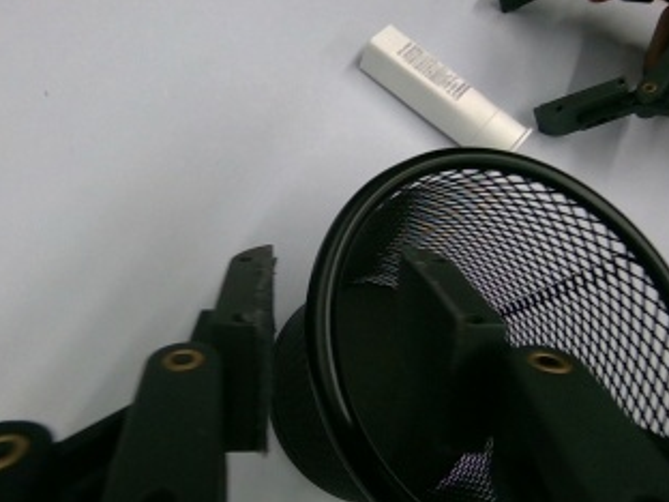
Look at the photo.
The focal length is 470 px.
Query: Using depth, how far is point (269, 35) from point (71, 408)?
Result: Roughly 19.8 cm in a straight line.
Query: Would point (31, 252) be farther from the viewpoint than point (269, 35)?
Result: no
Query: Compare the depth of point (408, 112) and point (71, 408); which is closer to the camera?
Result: Point (71, 408) is in front.
